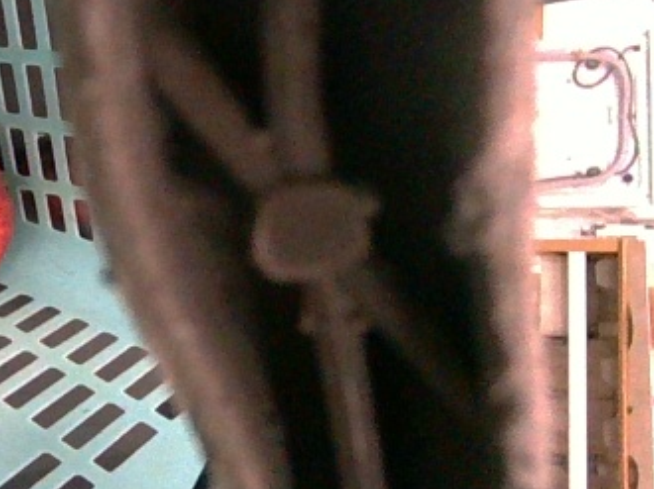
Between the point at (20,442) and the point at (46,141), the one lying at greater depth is the point at (46,141).
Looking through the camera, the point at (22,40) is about 0.282 m away.
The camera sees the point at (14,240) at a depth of 0.315 m.
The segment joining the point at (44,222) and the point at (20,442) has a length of 0.099 m.
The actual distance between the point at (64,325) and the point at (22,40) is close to 0.109 m.
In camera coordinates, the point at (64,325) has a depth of 0.294 m.
